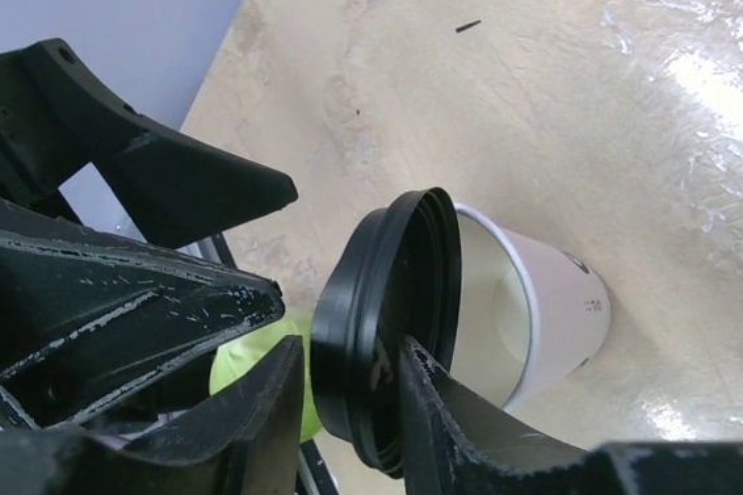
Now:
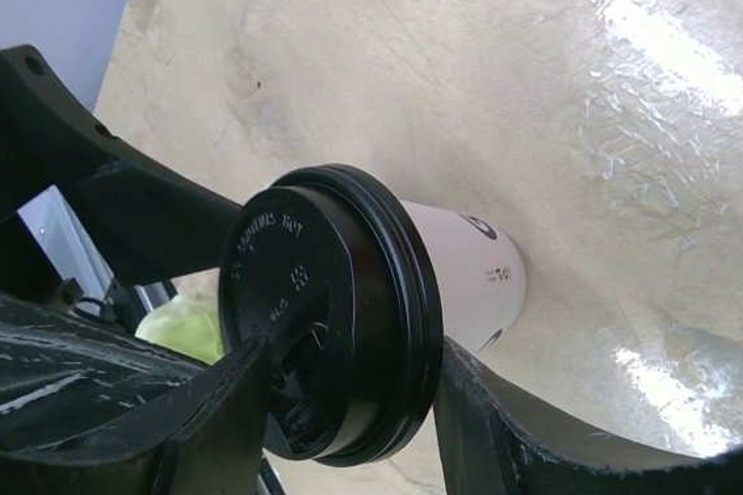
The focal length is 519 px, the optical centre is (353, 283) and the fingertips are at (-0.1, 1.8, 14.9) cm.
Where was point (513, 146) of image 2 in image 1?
[613, 193]
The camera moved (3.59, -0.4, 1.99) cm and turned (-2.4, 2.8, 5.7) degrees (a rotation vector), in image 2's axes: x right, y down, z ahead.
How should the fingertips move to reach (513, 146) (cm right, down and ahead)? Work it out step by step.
Match in image 1: (613, 193)
Lens distortion: small
Corrected for the turn = (613, 193) rotated by (2.4, -2.8, -5.7) degrees = (573, 149)
Shift in x = 573 - 513 = 60 px
Pixels from centre = 573 - 353 = 220 px
Depth = (focal length × move right - pixels from centre × move ahead) / shift = (519 × 3.59 - 220 × 1.99) / 60 = (1863.21 - 437.8) / 60 = 1425.41 / 60 = 23.8 cm
Right of the camera = (x - centre x) × depth / focal length = (513 - 353) × 23.8 / 519 = 7.3 cm
Down from the camera = (y - centre y) × depth / focal length = (146 - 283) × 23.8 / 519 = -6.3 cm
Offset = (right, down, depth) - fingertips = (7.3, -6.3, 23.8) - (-0.1, 1.8, 14.9) = (7.4, -8.1, 8.9) cm
Would the fingertips close on that exact spot? no
